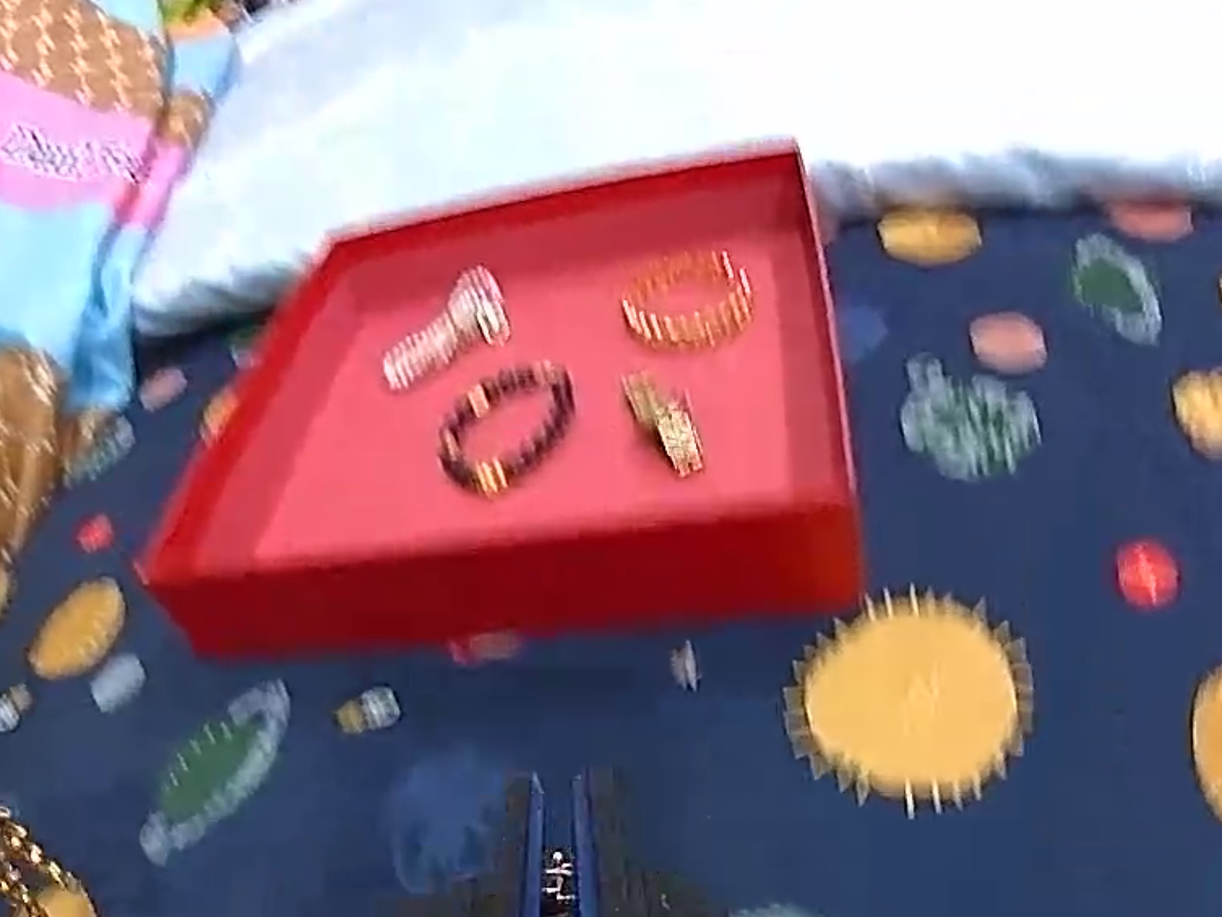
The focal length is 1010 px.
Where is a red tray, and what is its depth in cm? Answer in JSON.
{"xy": [557, 567], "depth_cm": 29.8}
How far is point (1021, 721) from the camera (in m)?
0.26
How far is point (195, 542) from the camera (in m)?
0.36
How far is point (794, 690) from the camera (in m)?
0.29
